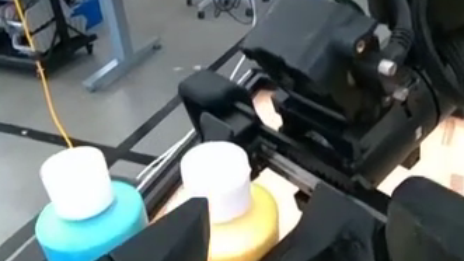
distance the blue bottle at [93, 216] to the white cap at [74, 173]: 0.02m
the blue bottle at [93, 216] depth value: 0.20m
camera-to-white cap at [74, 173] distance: 0.19m
